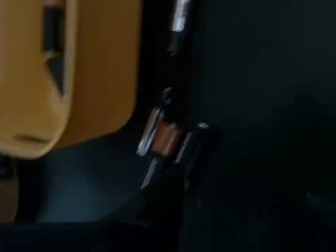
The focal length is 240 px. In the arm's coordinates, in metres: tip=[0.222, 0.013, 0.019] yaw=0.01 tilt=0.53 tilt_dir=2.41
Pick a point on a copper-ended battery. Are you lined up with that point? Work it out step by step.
Copper-ended battery: at (164, 137)
Spot straight below the gripper: (227, 165)
Offset right in the picture ≈ -0.036 m
Offset up in the picture ≈ 0.016 m
Picture right, in the arm's axes = (cos(yaw), sin(yaw)) = (cos(0.01), sin(0.01)) = (1.000, 0.010)
Picture up, in the arm's axes = (-sin(yaw), cos(yaw)) = (-0.010, 1.000)
Move = offset right × picture right + offset up × picture up = -0.036 × (1.000, 0.010) + 0.016 × (-0.010, 1.000) = (-0.036, 0.016) m
Goal = tip + move = (0.222, 0.013) + (-0.036, 0.016) = (0.186, 0.029) m
Distance to move = √((-0.036)² + 0.016²) = 0.039 m
Lined up (within 0.02 m)? 0.039 ≥ 0.02, so no
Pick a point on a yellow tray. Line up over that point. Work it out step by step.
Yellow tray: at (89, 87)
Spot straight below the gripper: (227, 165)
Offset right in the picture ≈ -0.054 m
Offset up in the picture ≈ 0.041 m
Picture right, in the arm's axes = (cos(yaw), sin(yaw)) = (cos(0.01), sin(0.01)) = (1.000, 0.010)
Picture up, in the arm's axes = (-sin(yaw), cos(yaw)) = (-0.010, 1.000)
Move = offset right × picture right + offset up × picture up = -0.054 × (1.000, 0.010) + 0.041 × (-0.010, 1.000) = (-0.054, 0.040) m
Goal = tip + move = (0.222, 0.013) + (-0.054, 0.040) = (0.168, 0.053) m
Distance to move = √((-0.054)² + 0.040²) = 0.067 m
Lined up already (within 0.02 m)? 0.067 ≥ 0.02, so no
